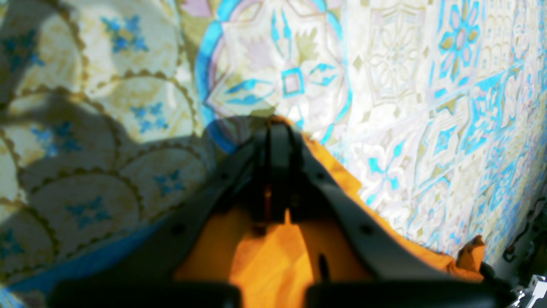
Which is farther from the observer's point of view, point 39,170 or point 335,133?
point 335,133

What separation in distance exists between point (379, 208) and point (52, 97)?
8.26 inches

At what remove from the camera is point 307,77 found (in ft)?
0.391

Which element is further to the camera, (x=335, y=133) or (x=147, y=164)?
(x=335, y=133)

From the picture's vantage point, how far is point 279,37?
4.14 inches

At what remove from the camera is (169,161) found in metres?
0.097

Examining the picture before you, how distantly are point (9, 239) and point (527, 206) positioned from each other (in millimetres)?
1081

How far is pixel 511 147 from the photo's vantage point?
368 millimetres

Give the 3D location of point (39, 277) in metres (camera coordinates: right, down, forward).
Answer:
(-0.090, 0.046, 0.085)

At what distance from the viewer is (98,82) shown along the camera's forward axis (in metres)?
0.077

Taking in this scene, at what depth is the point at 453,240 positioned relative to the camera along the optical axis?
13.20 inches

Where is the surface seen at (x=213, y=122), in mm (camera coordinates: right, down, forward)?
(-28, -15, 101)

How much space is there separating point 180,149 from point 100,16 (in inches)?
2.00

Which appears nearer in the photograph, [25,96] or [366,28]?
[25,96]

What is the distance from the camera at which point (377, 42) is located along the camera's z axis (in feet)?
0.452

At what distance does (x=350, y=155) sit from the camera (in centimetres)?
15.6

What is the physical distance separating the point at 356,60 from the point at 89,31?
122 millimetres
